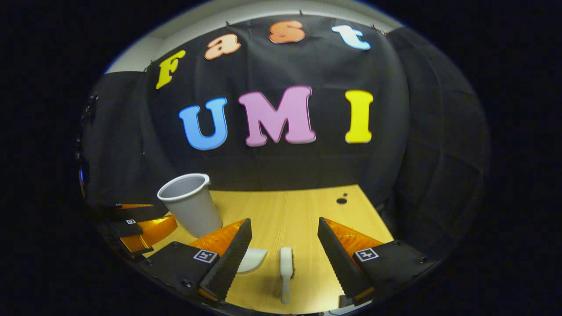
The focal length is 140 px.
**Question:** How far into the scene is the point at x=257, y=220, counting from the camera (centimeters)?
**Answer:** approx. 41.7 cm

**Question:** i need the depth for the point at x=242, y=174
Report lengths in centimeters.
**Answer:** approx. 56.4 cm

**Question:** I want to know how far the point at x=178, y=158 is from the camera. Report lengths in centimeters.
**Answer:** approx. 54.6 cm

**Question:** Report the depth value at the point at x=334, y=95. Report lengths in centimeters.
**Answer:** approx. 40.2 cm

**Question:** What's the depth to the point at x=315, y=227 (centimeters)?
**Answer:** approx. 35.8 cm

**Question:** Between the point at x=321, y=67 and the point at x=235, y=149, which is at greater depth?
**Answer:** the point at x=235, y=149

